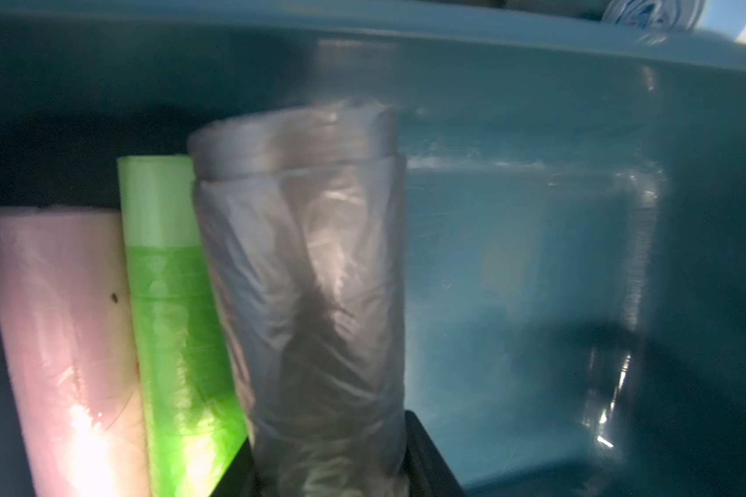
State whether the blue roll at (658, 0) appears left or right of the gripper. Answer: Right
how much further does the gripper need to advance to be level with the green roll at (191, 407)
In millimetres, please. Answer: About 9 millimetres
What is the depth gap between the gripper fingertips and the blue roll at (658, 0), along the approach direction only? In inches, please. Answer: About 3.9 inches
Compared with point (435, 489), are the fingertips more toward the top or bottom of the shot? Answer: Top
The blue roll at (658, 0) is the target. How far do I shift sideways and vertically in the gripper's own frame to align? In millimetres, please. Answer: 143 millimetres to the right and 121 millimetres up
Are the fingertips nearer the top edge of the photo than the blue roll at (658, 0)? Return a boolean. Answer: False
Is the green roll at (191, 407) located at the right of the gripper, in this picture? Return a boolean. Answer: False
